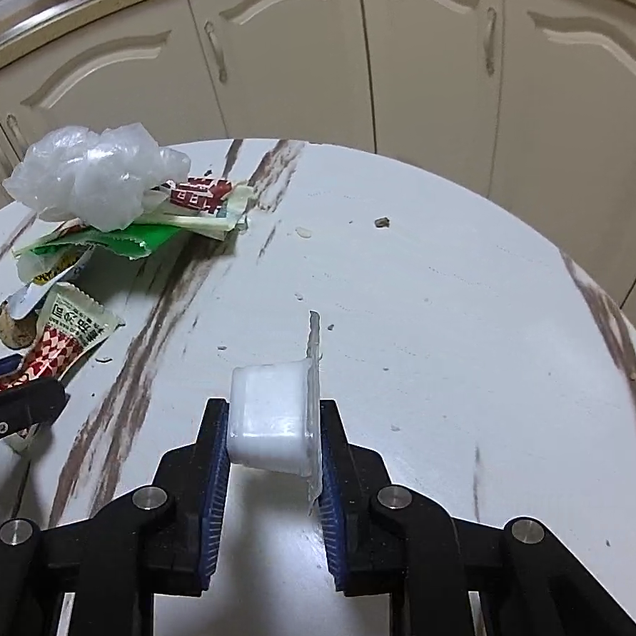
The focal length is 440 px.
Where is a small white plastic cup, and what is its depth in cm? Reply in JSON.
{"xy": [272, 416], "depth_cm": 11.4}
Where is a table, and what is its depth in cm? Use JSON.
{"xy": [486, 380], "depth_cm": 15.0}
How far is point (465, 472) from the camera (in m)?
0.13
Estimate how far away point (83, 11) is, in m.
0.60
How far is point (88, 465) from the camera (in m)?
0.16
